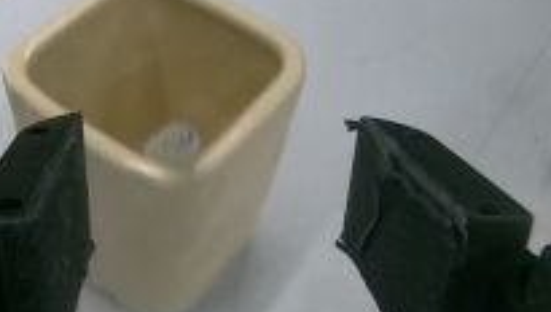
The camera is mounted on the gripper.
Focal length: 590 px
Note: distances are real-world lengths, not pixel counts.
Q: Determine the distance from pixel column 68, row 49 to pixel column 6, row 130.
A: Roughly 114 millimeters in a straight line.
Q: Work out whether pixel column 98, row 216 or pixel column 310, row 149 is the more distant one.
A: That's pixel column 310, row 149.
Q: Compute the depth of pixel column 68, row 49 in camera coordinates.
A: 206 millimeters or so.
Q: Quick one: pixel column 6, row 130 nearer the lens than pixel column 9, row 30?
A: yes
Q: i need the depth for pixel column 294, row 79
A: The camera is 198 millimeters from pixel column 294, row 79.
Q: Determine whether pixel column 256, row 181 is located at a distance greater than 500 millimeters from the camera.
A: no
